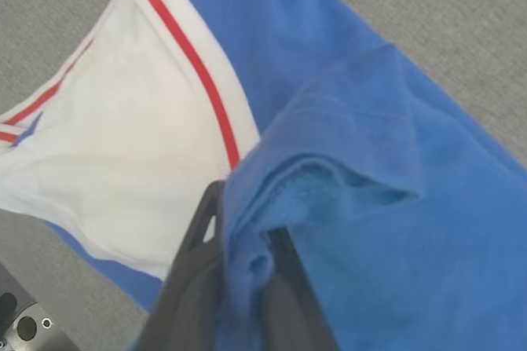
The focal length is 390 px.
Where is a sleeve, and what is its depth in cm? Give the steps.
Position in the image: (111, 166)
Edge pixels: (52, 223), (216, 40)
Apparent size = √((216 − 52)² + (223 − 40)²) = 246 px
Real size ≈ 11.7 cm
Distance from the camera = focal length × real size ÷ apparent size = 390 × 11.7 ÷ 246 = 18.5 cm
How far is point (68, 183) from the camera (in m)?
0.182
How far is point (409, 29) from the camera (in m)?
0.158
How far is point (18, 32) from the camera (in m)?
0.199
